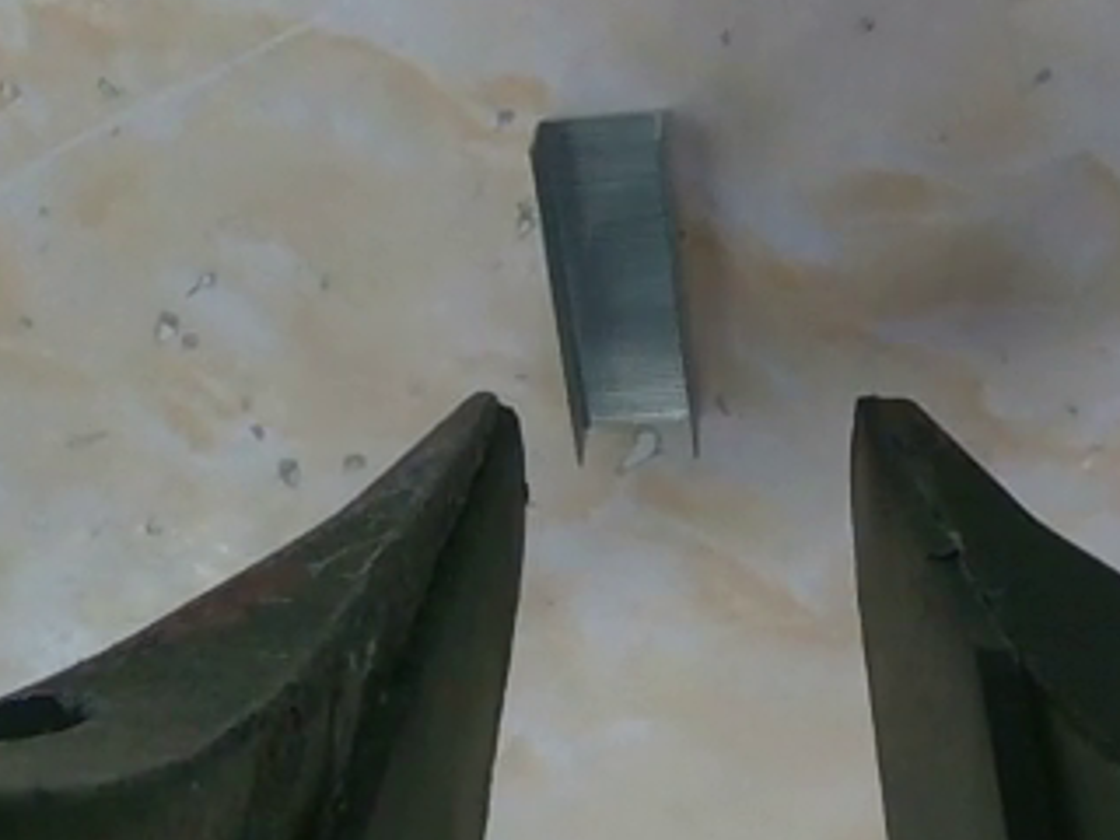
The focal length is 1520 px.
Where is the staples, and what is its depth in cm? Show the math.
Position in the image: (614, 281)
Edge pixels: (550, 293), (679, 280)
Apparent size = √((679 - 550)² + (293 - 280)²) = 130 px
Real size ≈ 1.3 cm
Distance = focal length · real size / apparent size = 1520 · 1.3 / 130 = 15.2 cm
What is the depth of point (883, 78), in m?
0.148
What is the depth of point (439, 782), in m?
0.101
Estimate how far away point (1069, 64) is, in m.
0.148
